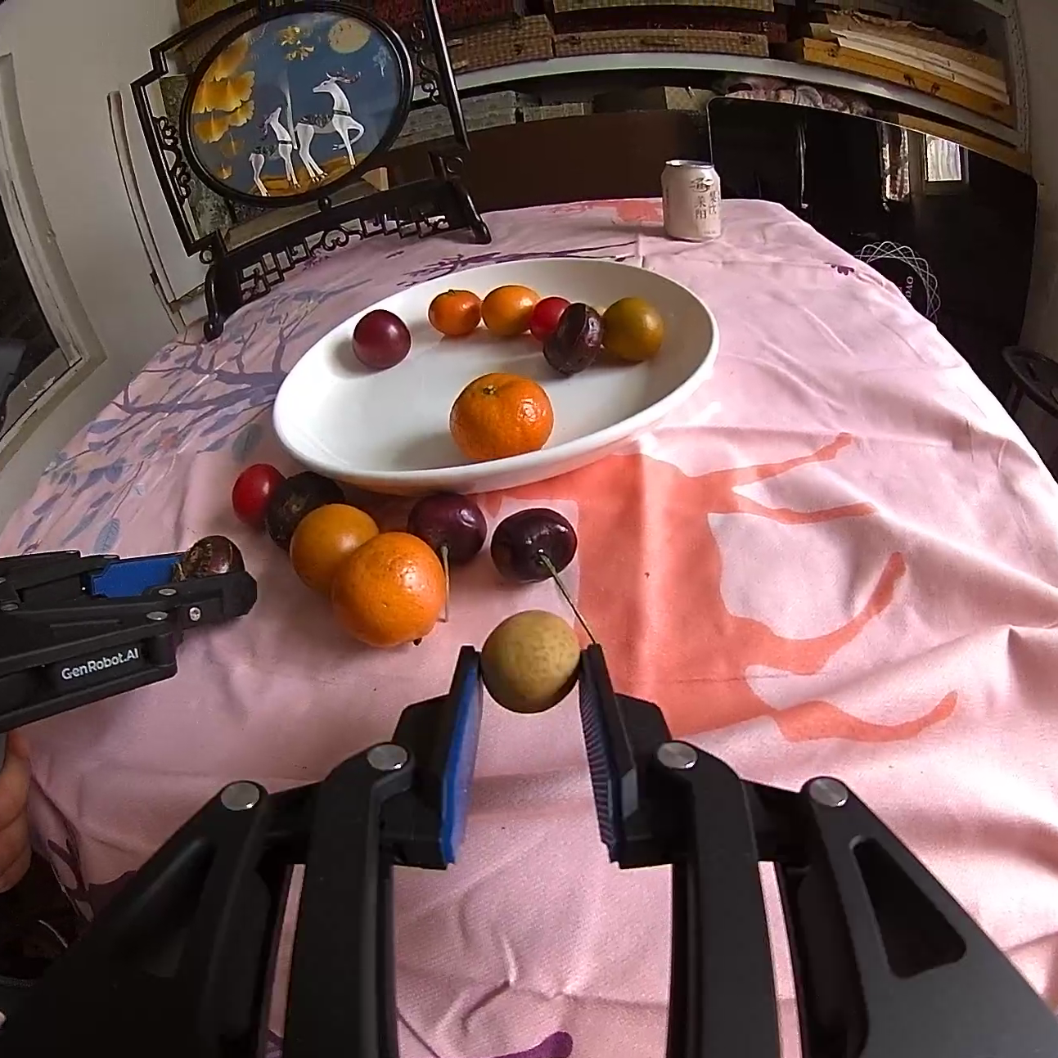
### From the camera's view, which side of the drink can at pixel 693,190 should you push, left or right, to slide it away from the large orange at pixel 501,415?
left

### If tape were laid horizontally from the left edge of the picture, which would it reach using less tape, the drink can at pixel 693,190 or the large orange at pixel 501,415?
the large orange

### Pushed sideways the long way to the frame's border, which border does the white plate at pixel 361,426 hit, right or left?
right

